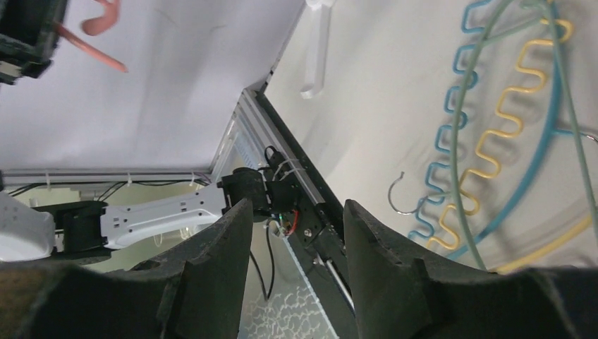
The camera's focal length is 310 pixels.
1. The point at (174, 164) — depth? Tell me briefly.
The camera is 32.6 inches from the point at (174, 164).
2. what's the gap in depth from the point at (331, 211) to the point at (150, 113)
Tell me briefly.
Looks like 5.7 inches.
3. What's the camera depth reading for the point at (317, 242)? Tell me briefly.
It's about 21.6 inches away.
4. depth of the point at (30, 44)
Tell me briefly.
7.6 inches.
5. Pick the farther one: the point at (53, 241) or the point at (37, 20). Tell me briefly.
The farther one is the point at (53, 241).
